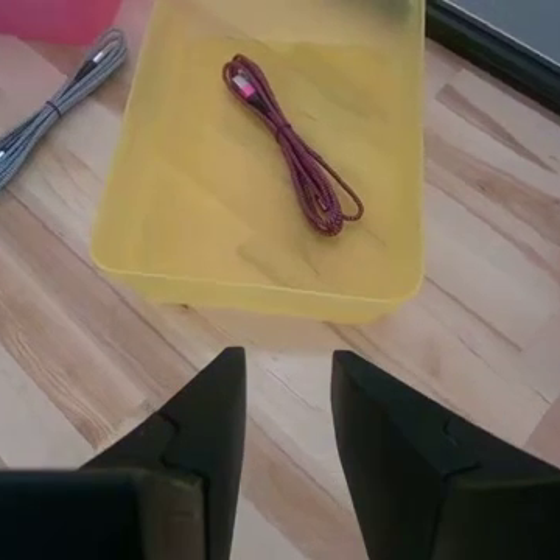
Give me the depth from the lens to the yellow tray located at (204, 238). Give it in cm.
about 35.8 centimeters
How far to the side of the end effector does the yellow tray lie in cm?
3.7 centimeters to the left
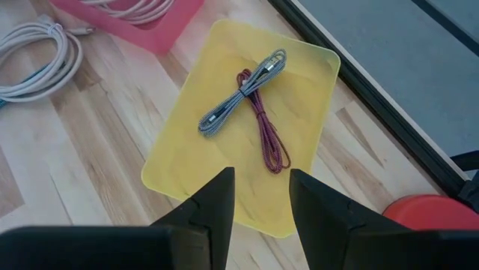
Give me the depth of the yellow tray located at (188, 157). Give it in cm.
about 35.4 centimeters
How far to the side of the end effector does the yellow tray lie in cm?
8.5 centimeters to the left
